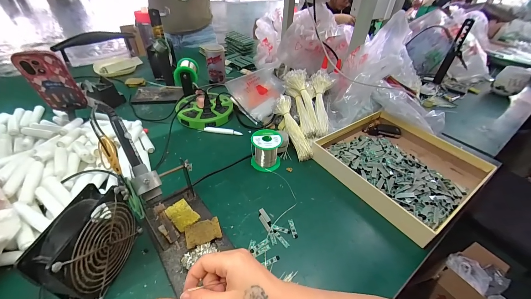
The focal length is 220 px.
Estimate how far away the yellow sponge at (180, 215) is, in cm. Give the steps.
Opposite edges: (175, 202), (193, 224)
True size across the line of sight ≈ 5.0 cm
Size in the image = √((193 - 175)² + (224 - 202)²) = 28 px
Depth = focal length · true size / size in the image = 220 · 5.0 / 28 = 39.3 cm
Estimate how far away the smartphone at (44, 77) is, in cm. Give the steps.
Opposite edges: (27, 51), (77, 109)
True size across the line of sight ≈ 18.6 cm
Size in the image = √((77 - 27)² + (109 - 51)²) = 77 px
Depth = focal length · true size / size in the image = 220 · 18.6 / 77 = 53.1 cm
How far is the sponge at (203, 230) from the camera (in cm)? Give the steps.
Opposite edges: (185, 238), (220, 226)
True size across the line of sight ≈ 6.2 cm
Size in the image = √((220 - 185)² + (238 - 226)²) = 37 px
Depth = focal length · true size / size in the image = 220 · 6.2 / 37 = 36.9 cm
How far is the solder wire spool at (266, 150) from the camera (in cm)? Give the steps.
Opposite edges: (266, 129), (266, 172)
True size across the line of sight ≈ 9.9 cm
Size in the image = 172 - 129 = 43 px
Depth = focal length · true size / size in the image = 220 · 9.9 / 43 = 50.7 cm
